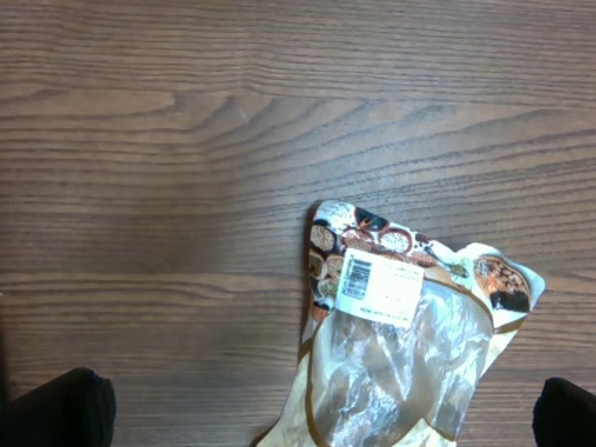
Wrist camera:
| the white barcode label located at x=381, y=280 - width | 5 centimeters |
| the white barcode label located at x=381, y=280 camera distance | 27 centimeters |
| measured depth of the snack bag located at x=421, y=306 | 27 centimeters |
